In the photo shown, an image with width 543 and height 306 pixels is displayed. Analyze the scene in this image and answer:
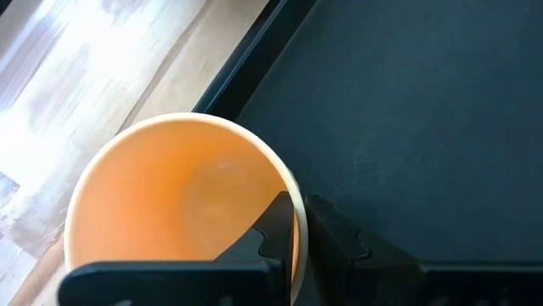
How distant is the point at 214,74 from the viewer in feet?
0.68

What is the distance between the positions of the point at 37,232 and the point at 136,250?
0.435ft

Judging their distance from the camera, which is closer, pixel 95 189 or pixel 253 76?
pixel 95 189

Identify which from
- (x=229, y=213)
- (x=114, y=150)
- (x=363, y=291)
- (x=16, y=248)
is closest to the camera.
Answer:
(x=363, y=291)

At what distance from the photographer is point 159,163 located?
0.417 ft

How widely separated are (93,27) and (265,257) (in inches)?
9.69

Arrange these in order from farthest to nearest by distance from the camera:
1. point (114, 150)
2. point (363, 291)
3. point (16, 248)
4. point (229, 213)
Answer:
1. point (16, 248)
2. point (229, 213)
3. point (114, 150)
4. point (363, 291)

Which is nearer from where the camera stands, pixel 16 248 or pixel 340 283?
pixel 340 283

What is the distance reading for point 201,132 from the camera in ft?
0.38

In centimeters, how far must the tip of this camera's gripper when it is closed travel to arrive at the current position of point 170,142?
6.0

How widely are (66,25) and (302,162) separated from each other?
217 mm

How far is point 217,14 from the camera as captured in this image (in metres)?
0.21

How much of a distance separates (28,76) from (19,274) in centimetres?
15.0

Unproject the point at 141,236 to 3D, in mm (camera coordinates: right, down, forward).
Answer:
(-62, 38, 129)

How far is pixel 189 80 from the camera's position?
0.679 ft

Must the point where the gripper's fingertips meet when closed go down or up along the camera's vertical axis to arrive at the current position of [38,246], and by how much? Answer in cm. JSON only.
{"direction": "down", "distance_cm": 4.7}

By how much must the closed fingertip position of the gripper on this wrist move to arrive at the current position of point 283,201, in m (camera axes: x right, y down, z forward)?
(-0.007, -0.003, -0.015)

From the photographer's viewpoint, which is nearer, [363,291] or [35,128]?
[363,291]

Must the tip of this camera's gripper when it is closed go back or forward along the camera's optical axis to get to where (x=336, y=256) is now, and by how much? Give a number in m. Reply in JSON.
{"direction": "back", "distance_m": 0.045}

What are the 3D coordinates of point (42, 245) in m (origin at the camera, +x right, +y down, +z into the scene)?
(-0.168, 0.065, 0.198)

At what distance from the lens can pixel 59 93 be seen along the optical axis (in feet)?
0.70

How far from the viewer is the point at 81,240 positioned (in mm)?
106

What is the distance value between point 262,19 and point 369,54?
0.08m

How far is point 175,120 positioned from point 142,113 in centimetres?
12.1

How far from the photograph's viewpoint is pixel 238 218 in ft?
0.48

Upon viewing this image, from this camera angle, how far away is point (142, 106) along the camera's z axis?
0.680 ft

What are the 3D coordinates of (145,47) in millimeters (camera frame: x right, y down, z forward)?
(-100, -85, 213)
